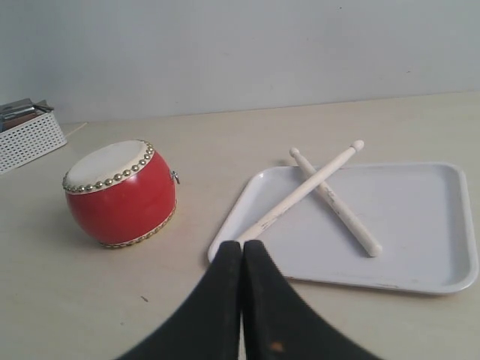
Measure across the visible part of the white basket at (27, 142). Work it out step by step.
Physical span ≈ 8.7 cm
Opposite edges: (19, 125), (34, 159)
Span in the image = √((34 − 19)² + (159 − 125)²) = 37 px
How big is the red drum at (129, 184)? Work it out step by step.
Physical span ≈ 13.2 cm
Opposite edges: (82, 228), (161, 156)
Span in the image = √((161 − 82)² + (228 − 156)²) = 107 px
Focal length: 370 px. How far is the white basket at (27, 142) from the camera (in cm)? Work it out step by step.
Distance = focal length × physical span / span in the image = 370 × 8.7 / 37 = 87.0 cm
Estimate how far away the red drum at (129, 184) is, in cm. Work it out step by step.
Distance = focal length × physical span / span in the image = 370 × 13.2 / 107 = 45.6 cm
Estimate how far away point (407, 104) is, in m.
0.613
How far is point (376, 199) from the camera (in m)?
0.431
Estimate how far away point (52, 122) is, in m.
0.908
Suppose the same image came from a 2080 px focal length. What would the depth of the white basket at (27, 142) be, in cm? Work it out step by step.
Distance = focal length × physical span / span in the image = 2080 × 8.7 / 37 = 489.1 cm
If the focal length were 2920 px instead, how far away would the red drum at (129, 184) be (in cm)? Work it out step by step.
Distance = focal length × physical span / span in the image = 2920 × 13.2 / 107 = 360.2 cm
